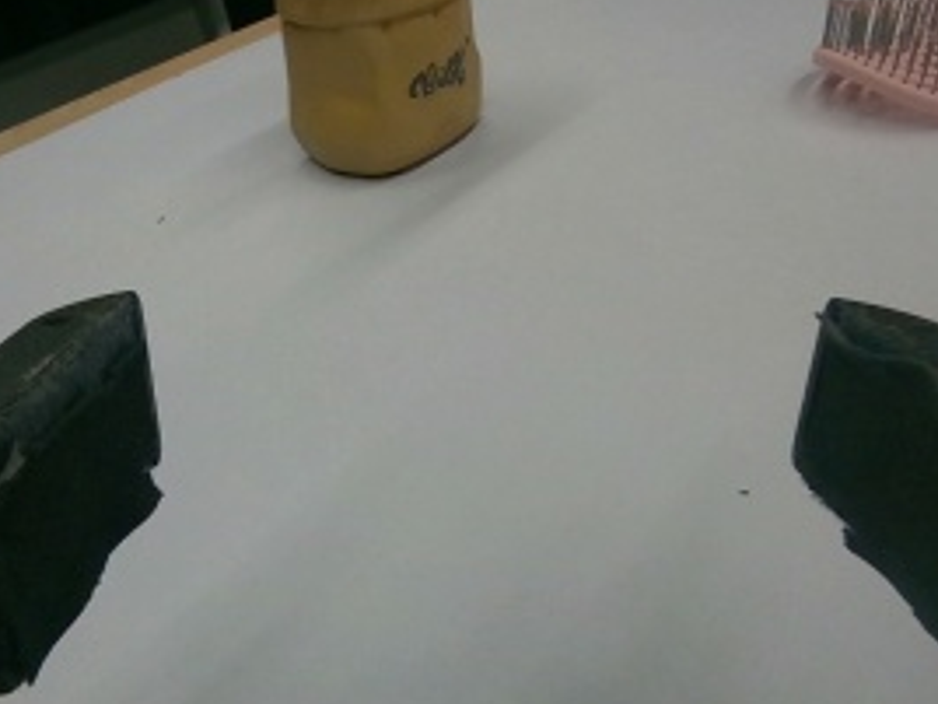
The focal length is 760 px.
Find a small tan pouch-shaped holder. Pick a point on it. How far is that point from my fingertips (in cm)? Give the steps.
Where the fingertips would meet: at (491, 378), depth ≈ 11.2 cm
Small tan pouch-shaped holder: at (379, 36), depth ≈ 27.7 cm
Forward = object depth - fingertip depth = 27.7 - 11.2 = 16.5 cm
Right of the fingertips ≈ -2.6 cm
Down from the fingertips ≈ -12.2 cm
Distance = √(forward² + right² + down²) = √(16.5² + (-2.6)² + (-12.2)²) = 20.7 cm
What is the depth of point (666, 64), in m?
0.36
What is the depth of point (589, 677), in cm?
14.5
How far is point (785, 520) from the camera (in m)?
0.17
